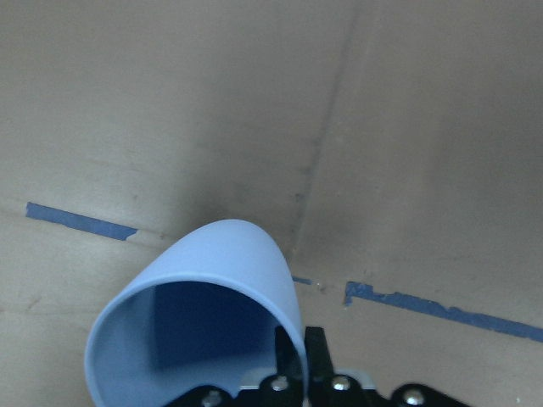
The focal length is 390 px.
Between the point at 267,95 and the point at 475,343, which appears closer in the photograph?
the point at 267,95

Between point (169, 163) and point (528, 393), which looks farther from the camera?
point (528, 393)

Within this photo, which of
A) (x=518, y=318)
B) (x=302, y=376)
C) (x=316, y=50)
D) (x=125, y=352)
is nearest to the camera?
(x=302, y=376)

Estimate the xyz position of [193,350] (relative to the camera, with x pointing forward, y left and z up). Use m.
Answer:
(0.190, 0.040, -0.071)

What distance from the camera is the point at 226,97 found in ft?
0.841

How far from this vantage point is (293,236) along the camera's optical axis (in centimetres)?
26.7

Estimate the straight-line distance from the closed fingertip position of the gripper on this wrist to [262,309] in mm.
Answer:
76

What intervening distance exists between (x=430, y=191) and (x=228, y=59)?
160 millimetres

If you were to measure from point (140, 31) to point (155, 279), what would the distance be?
18.4 centimetres

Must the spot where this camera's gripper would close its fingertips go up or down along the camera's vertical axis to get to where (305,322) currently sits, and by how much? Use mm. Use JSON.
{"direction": "down", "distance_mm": 25}

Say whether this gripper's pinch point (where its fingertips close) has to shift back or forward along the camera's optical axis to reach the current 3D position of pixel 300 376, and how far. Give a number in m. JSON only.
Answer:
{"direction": "back", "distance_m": 0.038}

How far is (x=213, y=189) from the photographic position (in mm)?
262

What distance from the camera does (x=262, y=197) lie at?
0.264 m

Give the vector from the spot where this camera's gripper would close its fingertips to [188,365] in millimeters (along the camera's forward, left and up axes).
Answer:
(20, 52, -16)

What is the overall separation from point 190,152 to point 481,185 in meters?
0.197

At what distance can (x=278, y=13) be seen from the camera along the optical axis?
25.2cm

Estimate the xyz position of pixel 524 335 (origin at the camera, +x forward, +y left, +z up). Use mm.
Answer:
(278, -178, -94)

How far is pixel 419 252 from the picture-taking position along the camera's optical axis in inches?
10.63

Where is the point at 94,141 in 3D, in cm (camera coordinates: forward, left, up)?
(25.7, 11.8, 4.1)

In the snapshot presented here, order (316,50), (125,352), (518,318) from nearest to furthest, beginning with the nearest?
1. (125,352)
2. (316,50)
3. (518,318)

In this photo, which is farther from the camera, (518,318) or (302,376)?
(518,318)

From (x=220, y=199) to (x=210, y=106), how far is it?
0.202 feet

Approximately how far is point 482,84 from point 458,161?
0.053 meters

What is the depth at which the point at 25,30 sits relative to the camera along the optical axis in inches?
9.80

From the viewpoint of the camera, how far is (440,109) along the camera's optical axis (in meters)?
0.261

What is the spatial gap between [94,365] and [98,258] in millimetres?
143

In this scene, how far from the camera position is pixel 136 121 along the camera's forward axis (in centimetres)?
25.7
